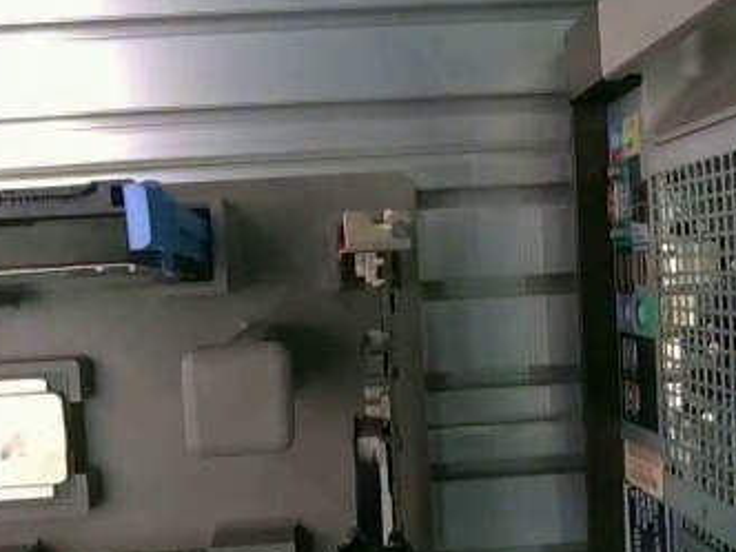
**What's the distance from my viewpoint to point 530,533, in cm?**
The camera is 38.4 centimetres from point 530,533.

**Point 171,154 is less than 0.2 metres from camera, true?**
no

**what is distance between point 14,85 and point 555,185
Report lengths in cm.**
Around 23.8 centimetres, point to point.

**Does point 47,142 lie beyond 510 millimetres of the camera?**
no

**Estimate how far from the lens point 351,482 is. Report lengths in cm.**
37.4 centimetres, roughly.

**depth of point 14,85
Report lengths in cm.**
Roughly 37.3 centimetres.

